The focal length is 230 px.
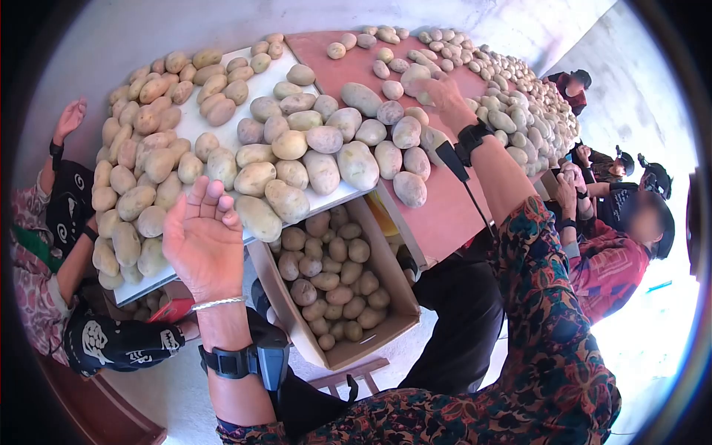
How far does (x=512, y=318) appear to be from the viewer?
20.0 cm

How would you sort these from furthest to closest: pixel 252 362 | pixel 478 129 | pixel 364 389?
1. pixel 364 389
2. pixel 478 129
3. pixel 252 362

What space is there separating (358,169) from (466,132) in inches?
7.31

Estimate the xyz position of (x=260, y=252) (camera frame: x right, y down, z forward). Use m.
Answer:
(-0.229, 0.064, 0.508)

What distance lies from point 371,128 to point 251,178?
0.239 meters

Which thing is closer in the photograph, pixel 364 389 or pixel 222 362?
pixel 222 362

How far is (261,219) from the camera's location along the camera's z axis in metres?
0.316

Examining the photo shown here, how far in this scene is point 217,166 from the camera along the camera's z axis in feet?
1.052

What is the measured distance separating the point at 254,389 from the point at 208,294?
0.126 metres

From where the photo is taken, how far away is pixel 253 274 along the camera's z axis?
26.64 inches

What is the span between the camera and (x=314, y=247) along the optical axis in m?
0.633

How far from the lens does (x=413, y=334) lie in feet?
2.514

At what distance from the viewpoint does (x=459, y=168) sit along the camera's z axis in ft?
1.064

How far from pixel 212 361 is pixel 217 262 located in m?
0.113

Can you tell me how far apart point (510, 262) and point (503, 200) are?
7.8 centimetres

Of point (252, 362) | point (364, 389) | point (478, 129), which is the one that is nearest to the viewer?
point (252, 362)

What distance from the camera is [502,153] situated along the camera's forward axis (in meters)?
0.248

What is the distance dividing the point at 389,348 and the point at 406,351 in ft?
0.247

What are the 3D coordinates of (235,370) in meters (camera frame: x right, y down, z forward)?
(-0.129, 0.154, 0.179)

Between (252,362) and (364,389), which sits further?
(364,389)

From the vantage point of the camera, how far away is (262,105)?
14.89 inches

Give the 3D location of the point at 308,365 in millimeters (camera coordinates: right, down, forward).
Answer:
(-158, 461, 636)

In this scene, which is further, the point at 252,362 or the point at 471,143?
the point at 471,143
